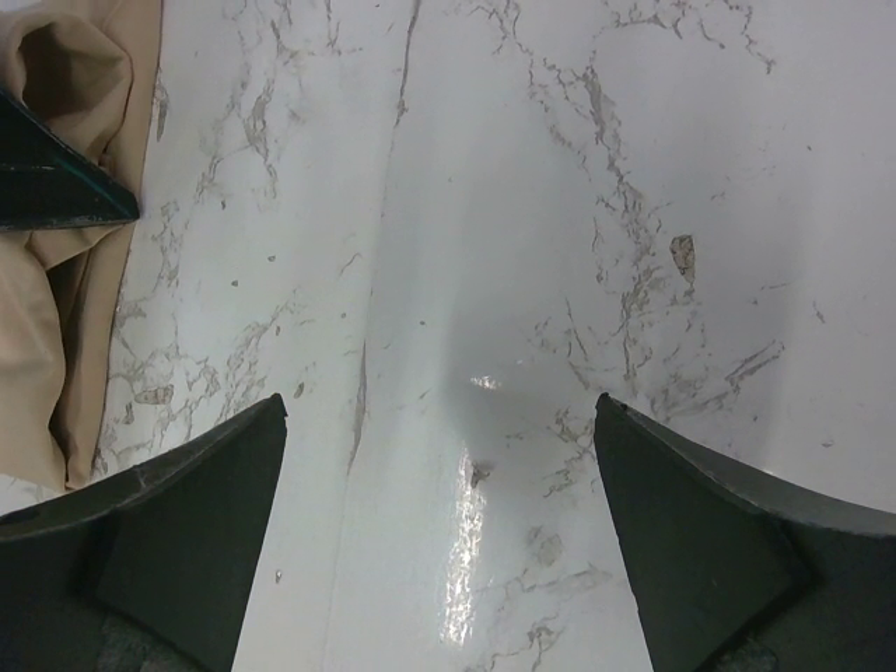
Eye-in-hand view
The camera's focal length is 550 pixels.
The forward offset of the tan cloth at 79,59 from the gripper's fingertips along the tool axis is 18 cm.
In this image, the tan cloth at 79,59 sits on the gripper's left.
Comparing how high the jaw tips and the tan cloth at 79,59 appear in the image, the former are lower.
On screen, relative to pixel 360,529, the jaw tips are higher.
